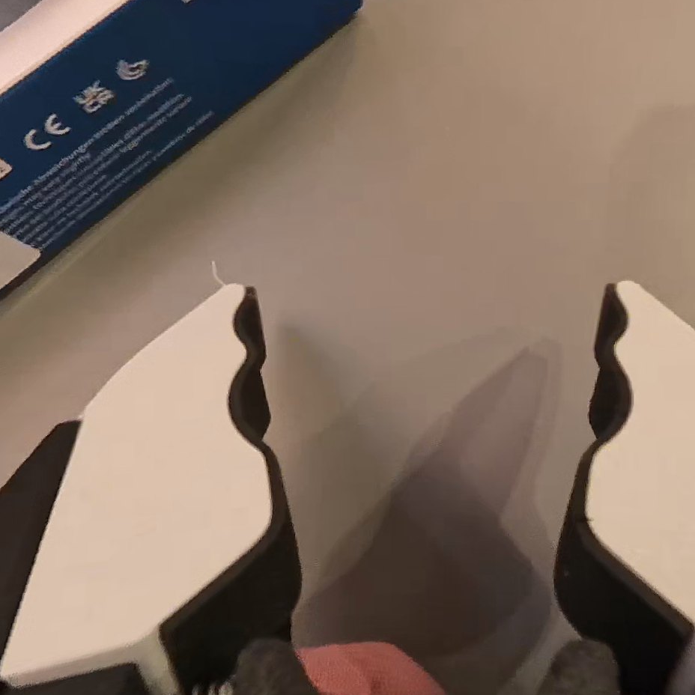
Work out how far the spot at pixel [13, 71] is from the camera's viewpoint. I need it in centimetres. around 12.4 centimetres
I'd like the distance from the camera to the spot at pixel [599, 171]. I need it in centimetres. around 15.6 centimetres
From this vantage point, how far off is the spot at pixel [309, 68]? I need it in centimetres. around 17.1 centimetres
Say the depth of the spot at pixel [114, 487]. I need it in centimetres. around 8.3 centimetres
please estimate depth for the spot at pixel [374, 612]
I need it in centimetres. around 14.5 centimetres
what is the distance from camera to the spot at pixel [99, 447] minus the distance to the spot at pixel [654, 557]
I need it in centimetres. around 2.5 centimetres
